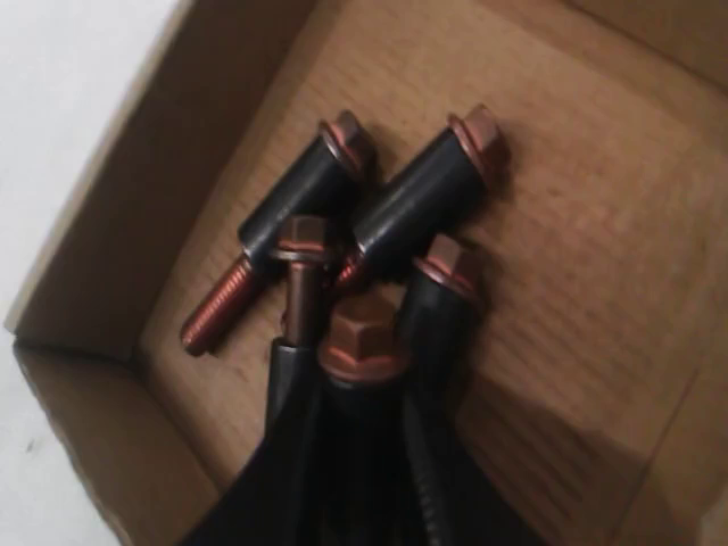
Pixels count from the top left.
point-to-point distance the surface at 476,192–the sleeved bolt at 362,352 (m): 0.06
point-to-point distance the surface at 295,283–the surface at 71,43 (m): 0.17
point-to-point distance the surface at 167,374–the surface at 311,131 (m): 0.09
